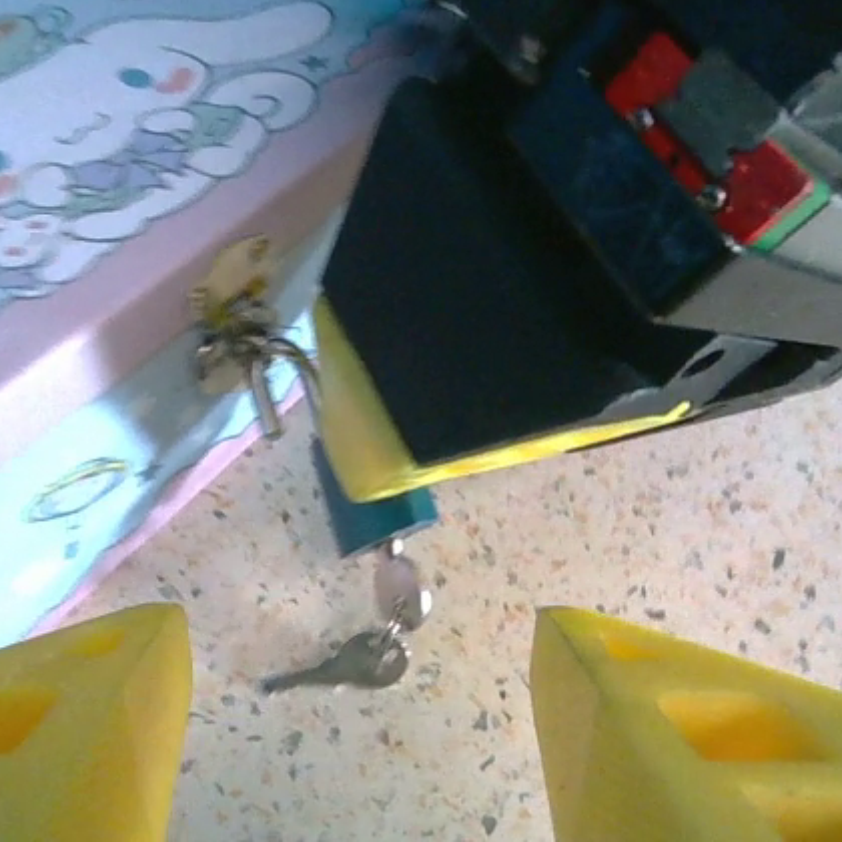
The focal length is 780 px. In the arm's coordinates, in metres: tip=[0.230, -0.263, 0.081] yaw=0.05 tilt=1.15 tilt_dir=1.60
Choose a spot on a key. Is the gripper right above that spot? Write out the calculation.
Key: at (363, 662)
Going straight down, the gripper lands at: (345, 773)
Error right in the picture ~ 0.004 m
Error up in the picture ~ 0.021 m
Picture right, in the arm's axes = (cos(yaw), sin(yaw)) = (cos(0.05), sin(0.05)) = (0.999, 0.050)
Picture up, in the arm's axes = (-sin(yaw), cos(yaw)) = (-0.050, 0.999)
Move = error right * picture right + error up * picture up = 0.004 * (0.999, 0.050) + 0.021 * (-0.050, 0.999) = (0.003, 0.021) m
Goal = tip + move = (0.230, -0.263) + (0.003, 0.021) = (0.233, -0.242) m
Length of the move = sqrt(0.003**2 + 0.021**2) = 0.021 m
Lined up (within 0.02 m)? 0.021 >= 0.02, so no
